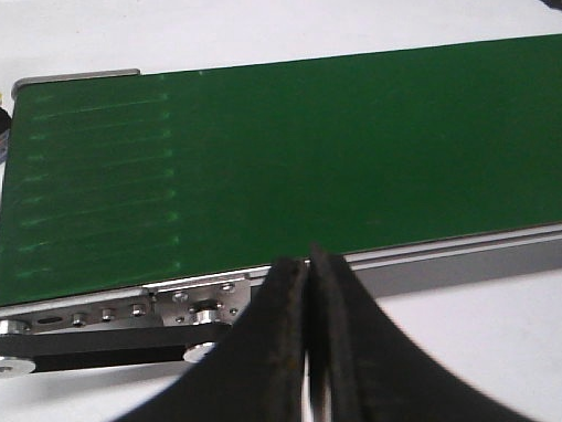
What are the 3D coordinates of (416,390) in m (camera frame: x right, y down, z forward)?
(0.016, 0.022, 0.067)

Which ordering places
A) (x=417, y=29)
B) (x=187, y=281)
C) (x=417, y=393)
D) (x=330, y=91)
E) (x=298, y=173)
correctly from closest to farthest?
1. (x=417, y=393)
2. (x=187, y=281)
3. (x=298, y=173)
4. (x=330, y=91)
5. (x=417, y=29)

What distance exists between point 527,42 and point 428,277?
0.615ft

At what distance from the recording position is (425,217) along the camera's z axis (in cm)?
30.7

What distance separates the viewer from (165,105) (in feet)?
1.129

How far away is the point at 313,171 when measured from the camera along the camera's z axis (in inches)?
12.63

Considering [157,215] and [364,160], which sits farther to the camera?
[364,160]

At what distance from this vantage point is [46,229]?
29.9 centimetres

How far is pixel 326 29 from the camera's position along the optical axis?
1.595 ft

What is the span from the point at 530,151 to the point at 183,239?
0.217 metres

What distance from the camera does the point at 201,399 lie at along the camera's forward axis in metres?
0.066

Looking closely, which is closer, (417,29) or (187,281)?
(187,281)

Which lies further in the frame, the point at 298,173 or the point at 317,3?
the point at 317,3

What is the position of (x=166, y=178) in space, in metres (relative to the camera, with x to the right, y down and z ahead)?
(-0.066, -0.019, 0.317)

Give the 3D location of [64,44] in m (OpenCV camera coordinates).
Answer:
(-0.185, -0.143, 0.467)

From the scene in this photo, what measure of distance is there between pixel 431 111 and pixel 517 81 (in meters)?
0.070

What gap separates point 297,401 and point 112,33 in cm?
46.6

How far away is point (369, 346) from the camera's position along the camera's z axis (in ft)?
0.256

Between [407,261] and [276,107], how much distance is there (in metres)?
0.126

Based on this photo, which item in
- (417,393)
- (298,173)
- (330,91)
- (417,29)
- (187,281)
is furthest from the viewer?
(417,29)

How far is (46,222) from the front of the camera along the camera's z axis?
30.1cm

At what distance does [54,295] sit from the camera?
28.0 cm

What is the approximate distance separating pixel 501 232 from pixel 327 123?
12.2 centimetres
